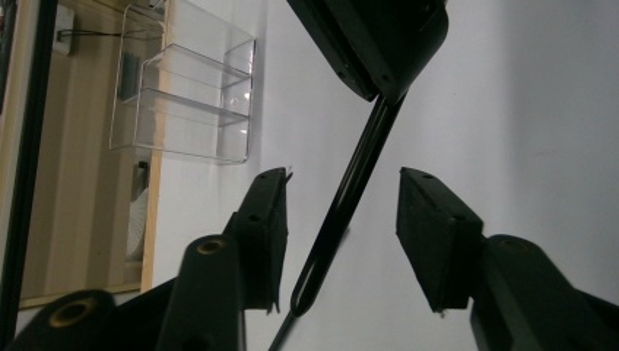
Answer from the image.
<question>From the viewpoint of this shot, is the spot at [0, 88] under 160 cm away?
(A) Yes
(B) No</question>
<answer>A</answer>
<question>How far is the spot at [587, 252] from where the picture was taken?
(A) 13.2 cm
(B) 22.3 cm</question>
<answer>A</answer>
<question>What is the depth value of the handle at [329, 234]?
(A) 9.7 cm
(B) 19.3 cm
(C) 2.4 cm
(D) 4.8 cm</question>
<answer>A</answer>
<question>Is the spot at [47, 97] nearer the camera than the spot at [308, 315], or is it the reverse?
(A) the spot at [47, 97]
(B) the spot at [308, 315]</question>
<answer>B</answer>
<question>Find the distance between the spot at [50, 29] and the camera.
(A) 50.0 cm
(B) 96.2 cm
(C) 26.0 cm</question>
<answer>B</answer>
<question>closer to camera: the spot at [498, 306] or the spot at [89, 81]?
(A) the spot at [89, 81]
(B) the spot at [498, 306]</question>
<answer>B</answer>
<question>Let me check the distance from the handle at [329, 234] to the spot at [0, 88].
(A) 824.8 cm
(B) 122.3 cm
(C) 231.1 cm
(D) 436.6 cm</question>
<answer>B</answer>
